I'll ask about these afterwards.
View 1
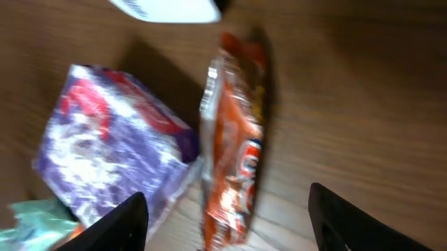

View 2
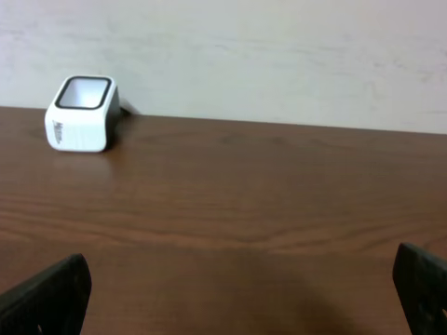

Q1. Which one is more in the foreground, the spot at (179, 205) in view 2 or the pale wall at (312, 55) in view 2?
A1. The closer one is the spot at (179, 205) in view 2.

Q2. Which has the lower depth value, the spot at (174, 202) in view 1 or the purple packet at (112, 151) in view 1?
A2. Pretty sure it's the purple packet at (112, 151) in view 1.

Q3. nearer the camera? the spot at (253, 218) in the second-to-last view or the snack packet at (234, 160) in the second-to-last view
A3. The snack packet at (234, 160) in the second-to-last view, it seems.

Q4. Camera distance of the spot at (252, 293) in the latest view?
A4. Somewhere near 276 mm.

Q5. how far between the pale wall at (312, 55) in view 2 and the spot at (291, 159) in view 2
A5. Roughly 207 mm.

